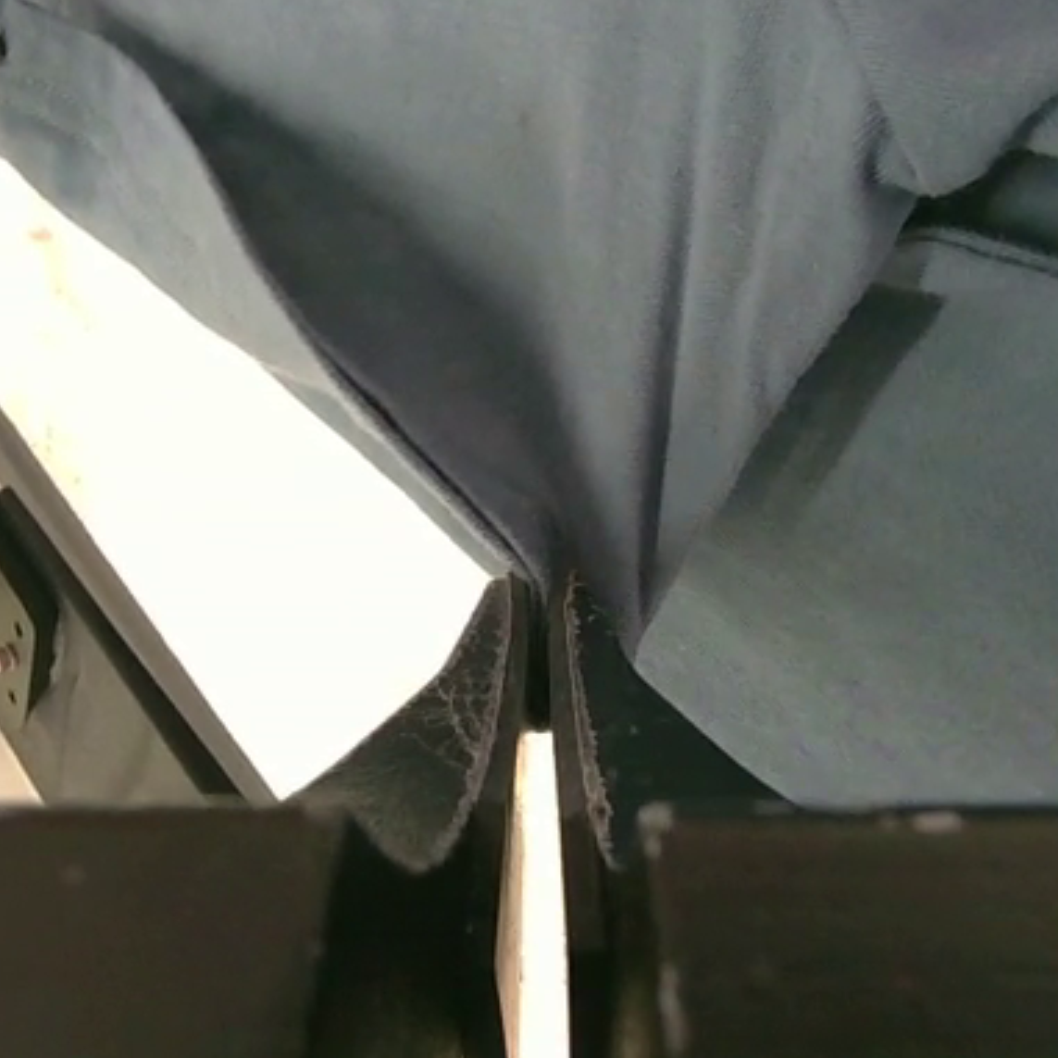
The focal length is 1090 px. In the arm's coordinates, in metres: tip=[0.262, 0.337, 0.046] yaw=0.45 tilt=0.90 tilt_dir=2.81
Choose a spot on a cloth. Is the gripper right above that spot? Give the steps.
Cloth: at (534, 115)
Where the gripper would land: (621, 572)
Gap right in the picture: about -0.024 m
Gap up in the picture: about 0.066 m
Picture right, in the arm's axes = (cos(yaw), sin(yaw)) = (cos(0.45), sin(0.45)) = (0.900, 0.435)
Picture up, in the arm's axes = (-sin(yaw), cos(yaw)) = (-0.435, 0.900)
Move = gap right * picture right + gap up * picture up = -0.024 * (0.900, 0.435) + 0.066 * (-0.435, 0.900) = (-0.050, 0.049) m
Goal = tip + move = (0.262, 0.337) + (-0.050, 0.049) = (0.212, 0.386) m
Distance to move = sqrt((-0.050)^2 + 0.049^2) = 0.070 m
Lined up (within 0.02 m)? 0.070 >= 0.02, so no
